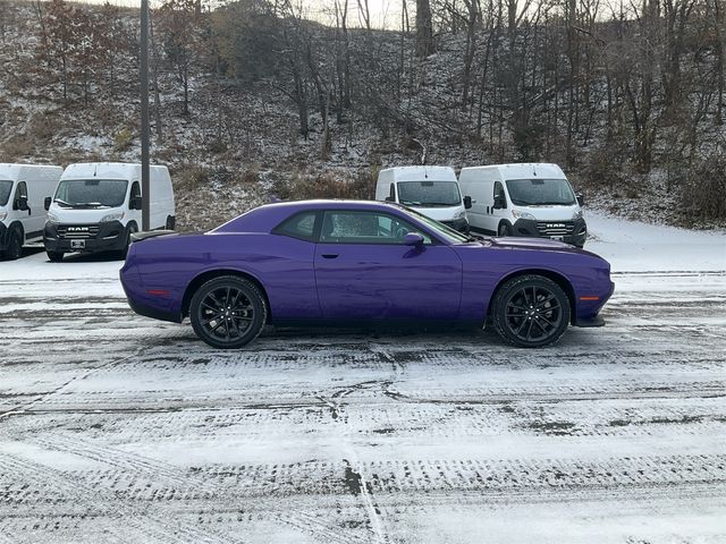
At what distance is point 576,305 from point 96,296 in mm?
7214

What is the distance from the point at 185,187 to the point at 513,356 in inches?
871

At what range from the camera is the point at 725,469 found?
371cm

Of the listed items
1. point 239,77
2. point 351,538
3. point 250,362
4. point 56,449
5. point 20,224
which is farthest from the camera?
point 239,77

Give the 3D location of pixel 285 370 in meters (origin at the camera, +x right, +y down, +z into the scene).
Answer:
(-0.69, 0.87, 5.66)

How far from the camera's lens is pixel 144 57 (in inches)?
635

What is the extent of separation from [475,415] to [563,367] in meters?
1.51

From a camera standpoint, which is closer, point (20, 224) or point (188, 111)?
point (20, 224)

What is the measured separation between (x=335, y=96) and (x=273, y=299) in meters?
30.4

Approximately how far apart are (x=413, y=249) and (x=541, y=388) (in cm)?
184

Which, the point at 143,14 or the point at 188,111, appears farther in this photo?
the point at 188,111

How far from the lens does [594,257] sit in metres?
6.49

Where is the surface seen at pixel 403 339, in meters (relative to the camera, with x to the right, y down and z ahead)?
(0.43, 0.71, 6.73)

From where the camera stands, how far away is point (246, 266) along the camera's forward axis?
6.25 metres

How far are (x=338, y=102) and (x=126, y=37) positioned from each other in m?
14.0

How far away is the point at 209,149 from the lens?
1214 inches

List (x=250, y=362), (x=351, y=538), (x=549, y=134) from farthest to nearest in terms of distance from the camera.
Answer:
(x=549, y=134), (x=250, y=362), (x=351, y=538)

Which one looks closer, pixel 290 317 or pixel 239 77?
pixel 290 317

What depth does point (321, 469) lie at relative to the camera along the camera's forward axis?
373 centimetres

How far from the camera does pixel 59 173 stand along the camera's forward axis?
17.8 meters

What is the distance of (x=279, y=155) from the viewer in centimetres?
3098

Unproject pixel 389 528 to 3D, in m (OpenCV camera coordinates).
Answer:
(0.13, 1.25, 3.10)

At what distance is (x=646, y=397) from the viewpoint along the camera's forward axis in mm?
4938
